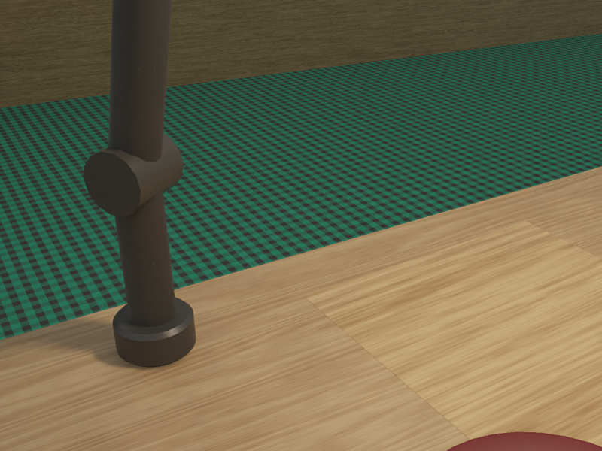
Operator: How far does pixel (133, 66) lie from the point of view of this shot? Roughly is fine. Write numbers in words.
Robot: fifty-five centimetres
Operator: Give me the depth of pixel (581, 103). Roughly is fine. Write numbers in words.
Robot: three hundred thirty-five centimetres
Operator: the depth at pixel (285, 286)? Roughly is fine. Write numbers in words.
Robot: seventy-nine centimetres
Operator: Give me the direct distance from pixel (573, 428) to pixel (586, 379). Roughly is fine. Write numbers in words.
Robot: seven centimetres
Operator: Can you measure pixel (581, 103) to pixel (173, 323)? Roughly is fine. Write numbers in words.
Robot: three hundred seven centimetres
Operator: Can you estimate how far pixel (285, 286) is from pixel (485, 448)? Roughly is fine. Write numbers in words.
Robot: thirty centimetres
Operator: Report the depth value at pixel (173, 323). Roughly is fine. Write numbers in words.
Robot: sixty-seven centimetres
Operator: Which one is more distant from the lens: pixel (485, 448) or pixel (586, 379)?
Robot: pixel (586, 379)
